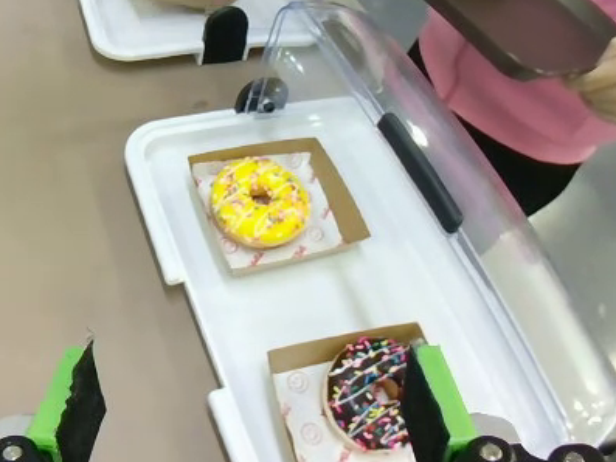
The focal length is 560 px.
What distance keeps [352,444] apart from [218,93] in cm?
40.7

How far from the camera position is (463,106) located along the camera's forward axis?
79.3cm

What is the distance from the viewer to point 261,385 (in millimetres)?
442

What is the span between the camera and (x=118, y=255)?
48.0 centimetres

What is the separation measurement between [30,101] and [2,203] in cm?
13.9

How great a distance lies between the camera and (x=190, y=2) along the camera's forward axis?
0.666 meters

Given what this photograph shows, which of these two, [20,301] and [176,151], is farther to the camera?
[176,151]

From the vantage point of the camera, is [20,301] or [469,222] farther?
[469,222]

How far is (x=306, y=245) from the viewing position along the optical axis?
1.696 feet

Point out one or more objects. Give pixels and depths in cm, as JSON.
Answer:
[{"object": "sprinkled donut", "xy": [368, 393], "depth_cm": 42.7}, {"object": "yellow donut", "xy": [259, 203], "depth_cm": 51.1}]

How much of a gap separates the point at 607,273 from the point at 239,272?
6.395 feet

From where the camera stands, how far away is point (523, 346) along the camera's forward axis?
0.522m

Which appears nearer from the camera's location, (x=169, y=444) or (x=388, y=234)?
(x=169, y=444)

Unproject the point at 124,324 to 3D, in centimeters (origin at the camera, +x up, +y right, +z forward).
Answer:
(-8.0, -15.1, 44.7)

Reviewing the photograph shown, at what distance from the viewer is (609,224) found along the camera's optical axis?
2159 millimetres

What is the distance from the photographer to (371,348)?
448 millimetres

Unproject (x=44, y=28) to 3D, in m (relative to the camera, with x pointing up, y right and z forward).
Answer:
(0.253, -0.326, 0.616)

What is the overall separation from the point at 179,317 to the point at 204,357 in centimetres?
4.2
